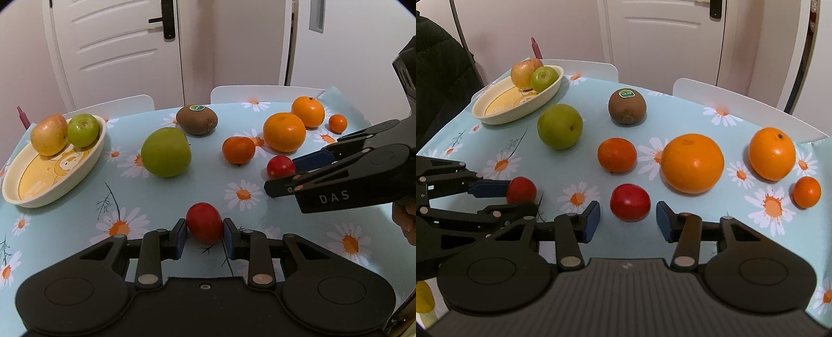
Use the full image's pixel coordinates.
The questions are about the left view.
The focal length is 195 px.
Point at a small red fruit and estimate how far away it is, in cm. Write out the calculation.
Position in the image: (204, 223)
Opposite edges: (197, 203), (212, 244)
Size in pixels = sqrt((212 - 197)**2 + (244 - 203)**2) = 44 px
Real size ~ 3.4 cm
Depth = focal length * real size / size in pixels = 195 * 3.4 / 44 = 15.1 cm
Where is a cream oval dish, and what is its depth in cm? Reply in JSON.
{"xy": [52, 197], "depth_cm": 17.3}
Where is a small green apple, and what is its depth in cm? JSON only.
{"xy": [83, 129], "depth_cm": 23.3}
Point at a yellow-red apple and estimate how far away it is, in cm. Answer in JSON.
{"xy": [48, 135], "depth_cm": 21.9}
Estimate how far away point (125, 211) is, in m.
0.186
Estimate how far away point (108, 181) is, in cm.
21.8
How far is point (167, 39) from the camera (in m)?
0.883
